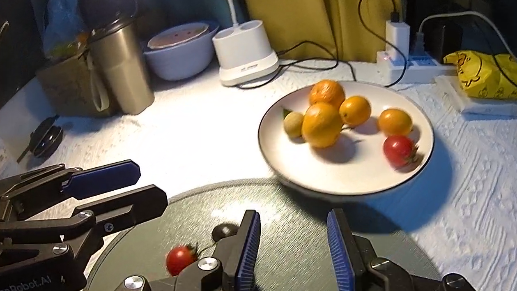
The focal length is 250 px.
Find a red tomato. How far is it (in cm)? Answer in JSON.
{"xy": [400, 149], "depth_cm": 21.3}
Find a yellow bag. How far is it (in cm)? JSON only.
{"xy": [480, 77], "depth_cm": 25.5}
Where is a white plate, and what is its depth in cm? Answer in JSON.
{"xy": [355, 167], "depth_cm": 23.4}
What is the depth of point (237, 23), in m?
0.395
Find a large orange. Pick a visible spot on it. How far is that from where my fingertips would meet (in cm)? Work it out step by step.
Where the fingertips would meet: pixel (296, 219), depth: about 12.9 cm
Large orange: pixel (327, 91), depth: about 27.4 cm
Forward = object depth - fingertip depth = 27.4 - 12.9 = 14.5 cm
Right of the fingertips: about 3.6 cm
Down from the fingertips: about -10.1 cm
Total distance = sqrt(forward^2 + right^2 + down^2) = sqrt(14.5^2 + 3.6^2 + (-10.1)^2) = 18.0 cm
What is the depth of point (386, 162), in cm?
23.4
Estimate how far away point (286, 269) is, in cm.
17.2
